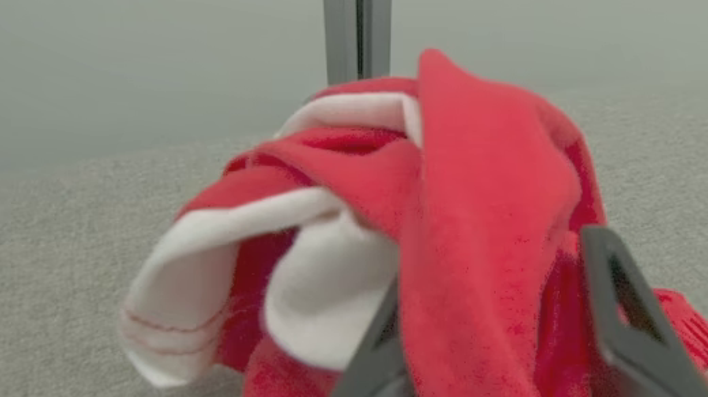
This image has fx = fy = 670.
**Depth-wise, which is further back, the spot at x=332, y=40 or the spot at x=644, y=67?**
The spot at x=644, y=67.

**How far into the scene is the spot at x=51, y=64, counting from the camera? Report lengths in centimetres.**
54.5 centimeters.

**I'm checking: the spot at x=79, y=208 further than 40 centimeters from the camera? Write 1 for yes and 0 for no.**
0

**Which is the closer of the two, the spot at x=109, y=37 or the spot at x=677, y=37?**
The spot at x=109, y=37.

